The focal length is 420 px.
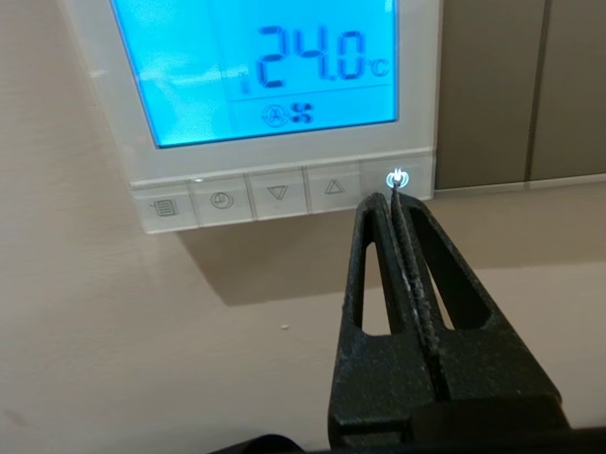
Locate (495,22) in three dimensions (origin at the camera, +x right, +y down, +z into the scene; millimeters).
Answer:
(49, -53, 103)

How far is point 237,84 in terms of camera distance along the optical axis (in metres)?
0.106

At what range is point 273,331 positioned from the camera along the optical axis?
0.550 ft

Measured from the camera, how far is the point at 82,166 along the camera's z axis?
130 mm

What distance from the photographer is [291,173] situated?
4.60 inches

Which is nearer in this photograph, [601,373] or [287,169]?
[287,169]

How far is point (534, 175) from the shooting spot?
0.398 feet

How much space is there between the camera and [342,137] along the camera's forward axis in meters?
0.113

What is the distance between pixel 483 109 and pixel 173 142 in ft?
0.279

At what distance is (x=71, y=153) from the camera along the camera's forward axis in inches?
5.04

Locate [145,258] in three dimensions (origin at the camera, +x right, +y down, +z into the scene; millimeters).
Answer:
(-54, 11, 148)

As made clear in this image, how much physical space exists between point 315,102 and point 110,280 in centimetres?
9.8

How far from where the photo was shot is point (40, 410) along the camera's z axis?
18.3 centimetres

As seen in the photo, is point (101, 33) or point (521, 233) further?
point (521, 233)

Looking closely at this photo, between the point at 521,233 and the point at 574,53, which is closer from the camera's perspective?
the point at 574,53

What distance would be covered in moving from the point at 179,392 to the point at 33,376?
2.23 inches

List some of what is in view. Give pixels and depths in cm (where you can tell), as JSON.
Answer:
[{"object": "buttons", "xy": [279, 195], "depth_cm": 12.0}, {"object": "lit power button", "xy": [397, 180]}]
